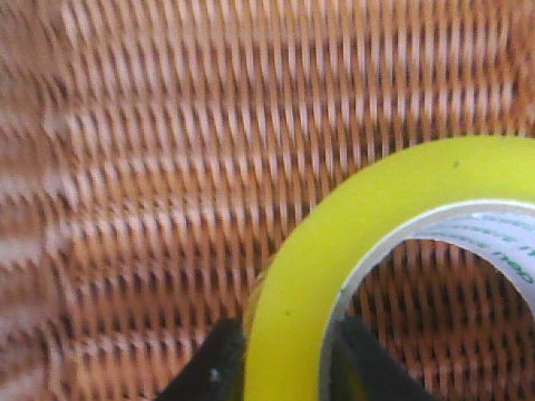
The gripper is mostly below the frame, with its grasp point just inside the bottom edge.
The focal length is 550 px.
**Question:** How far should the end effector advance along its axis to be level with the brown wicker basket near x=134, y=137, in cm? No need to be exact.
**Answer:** Around 10 cm.

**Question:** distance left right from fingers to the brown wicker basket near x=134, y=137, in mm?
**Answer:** 53 mm left.

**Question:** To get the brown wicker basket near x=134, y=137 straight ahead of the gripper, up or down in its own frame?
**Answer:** Up.

